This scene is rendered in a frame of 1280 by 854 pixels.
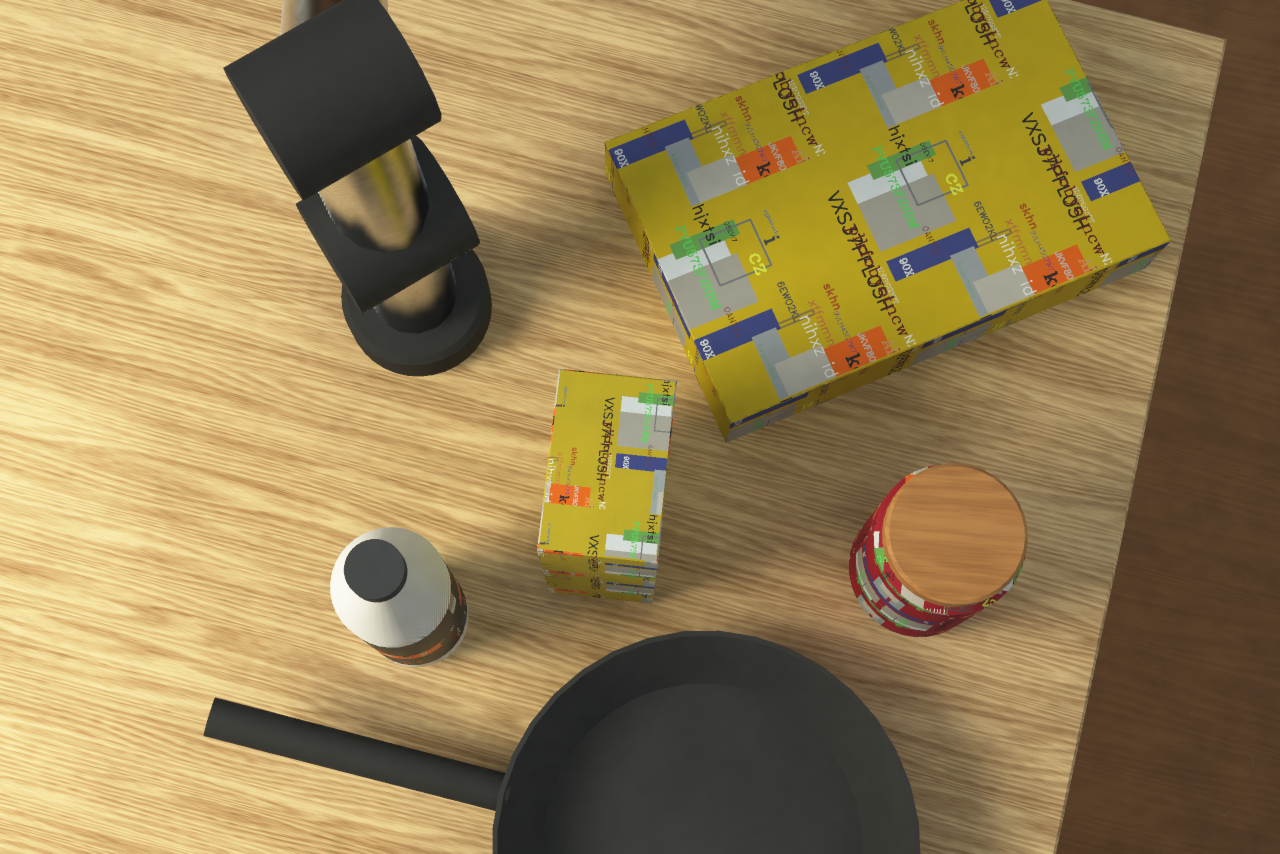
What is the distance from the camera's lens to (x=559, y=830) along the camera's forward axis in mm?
1038

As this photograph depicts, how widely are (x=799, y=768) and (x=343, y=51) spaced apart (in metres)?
0.504

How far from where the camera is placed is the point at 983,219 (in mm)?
1070

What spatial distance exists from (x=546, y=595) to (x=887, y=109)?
0.360m

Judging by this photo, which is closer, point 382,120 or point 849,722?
point 382,120

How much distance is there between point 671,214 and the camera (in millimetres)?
1069

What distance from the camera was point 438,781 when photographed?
39.28 inches

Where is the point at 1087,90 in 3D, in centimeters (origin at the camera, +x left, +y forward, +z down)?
(-27.3, 108.9, -20.5)

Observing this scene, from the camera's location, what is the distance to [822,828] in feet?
3.411

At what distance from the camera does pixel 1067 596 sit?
3.529ft

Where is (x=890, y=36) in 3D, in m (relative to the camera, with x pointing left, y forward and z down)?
(-0.154, 1.096, -0.240)

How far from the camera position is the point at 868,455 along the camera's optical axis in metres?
1.094

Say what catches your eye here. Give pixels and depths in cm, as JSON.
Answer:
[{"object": "bottle", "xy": [400, 597], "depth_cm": 90.2}, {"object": "box", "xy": [606, 485], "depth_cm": 91.9}]

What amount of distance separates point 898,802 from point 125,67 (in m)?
0.665

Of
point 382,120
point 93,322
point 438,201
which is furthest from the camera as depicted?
point 93,322

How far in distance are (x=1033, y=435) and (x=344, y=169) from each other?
1.612 feet

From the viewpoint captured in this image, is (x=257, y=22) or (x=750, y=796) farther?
(x=257, y=22)

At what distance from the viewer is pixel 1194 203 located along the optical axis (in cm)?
187.1
